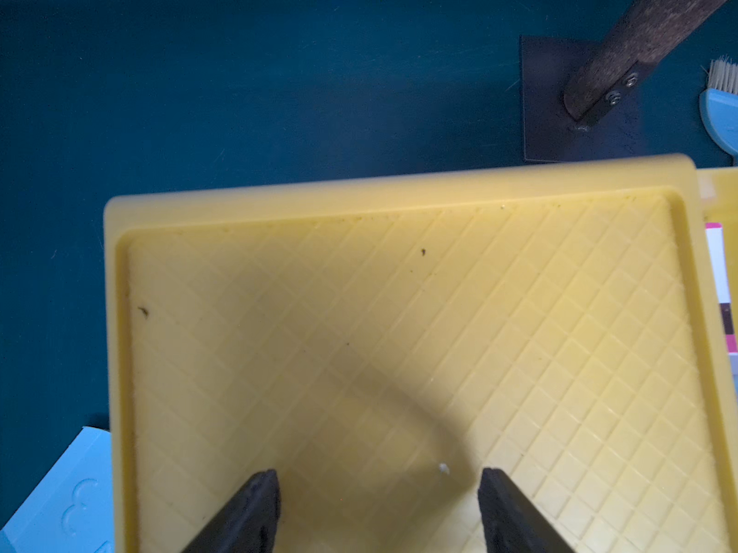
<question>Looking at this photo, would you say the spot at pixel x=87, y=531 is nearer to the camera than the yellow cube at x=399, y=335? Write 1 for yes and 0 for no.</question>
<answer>0</answer>
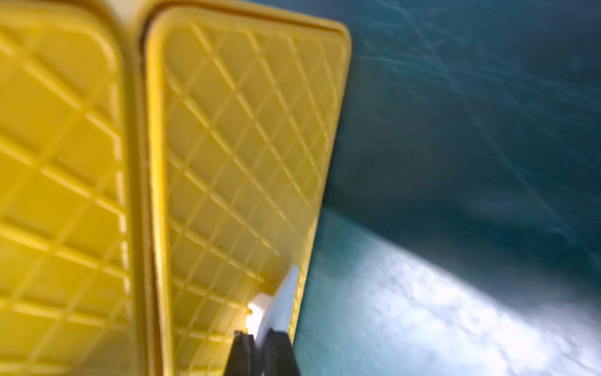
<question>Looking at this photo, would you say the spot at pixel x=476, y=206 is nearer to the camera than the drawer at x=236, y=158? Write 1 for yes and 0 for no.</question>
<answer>0</answer>
